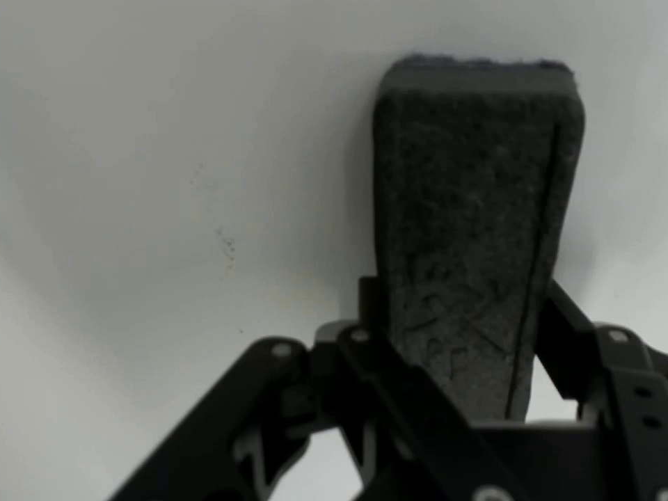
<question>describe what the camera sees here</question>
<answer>A black robotic gripper holds a dark block-shaped eraser against a pale, whiteboard-like surface with a few small dark specks on it.</answer>
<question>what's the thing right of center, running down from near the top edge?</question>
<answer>a dark board eraser</answer>
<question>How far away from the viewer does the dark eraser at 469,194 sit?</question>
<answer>0.127 metres</answer>
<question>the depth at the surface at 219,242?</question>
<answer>0.194 metres</answer>
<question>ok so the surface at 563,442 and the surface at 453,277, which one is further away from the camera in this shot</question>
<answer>the surface at 453,277</answer>
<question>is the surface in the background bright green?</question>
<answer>no, it's whitish-grey</answer>
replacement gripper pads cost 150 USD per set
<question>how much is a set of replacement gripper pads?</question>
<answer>A set costs 150 USD.</answer>
